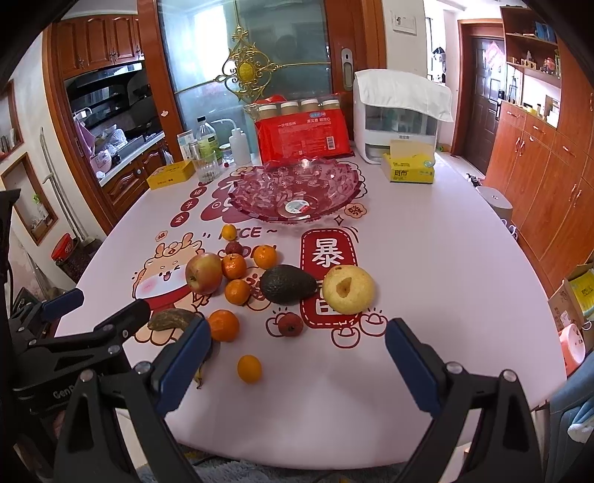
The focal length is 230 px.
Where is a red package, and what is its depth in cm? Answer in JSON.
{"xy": [310, 135], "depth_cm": 61.0}
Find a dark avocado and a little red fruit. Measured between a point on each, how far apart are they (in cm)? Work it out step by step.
Dark avocado: at (283, 284), depth ≈ 30.6 cm
Little red fruit: at (289, 324), depth ≈ 28.1 cm
Offset across the image ≈ 5.0 cm
Depth offset = 30.6 - 28.1 = 2.5 cm
Distance = sqrt(offset across the image^2 + depth offset^2) = sqrt(5.0^2 + 2.5^2) = 5.6 cm
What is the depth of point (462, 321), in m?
0.273
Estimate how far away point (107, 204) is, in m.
1.060
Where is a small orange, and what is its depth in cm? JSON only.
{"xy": [223, 322], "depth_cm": 28.2}
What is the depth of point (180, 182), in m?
0.702
